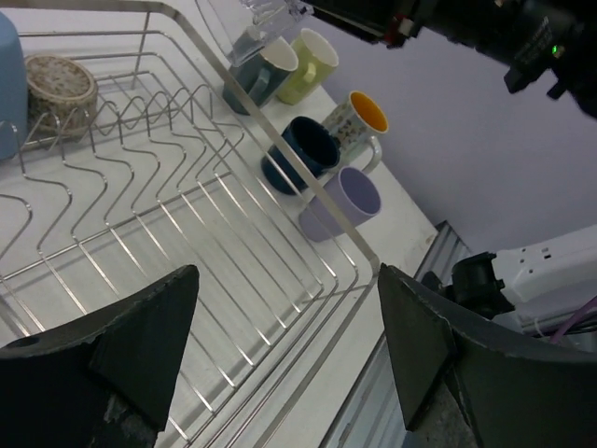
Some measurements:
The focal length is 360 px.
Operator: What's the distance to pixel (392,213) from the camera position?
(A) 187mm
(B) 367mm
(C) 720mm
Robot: (C)
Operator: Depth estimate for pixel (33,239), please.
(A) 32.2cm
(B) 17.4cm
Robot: (A)
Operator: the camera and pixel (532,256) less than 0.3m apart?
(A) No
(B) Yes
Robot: (A)
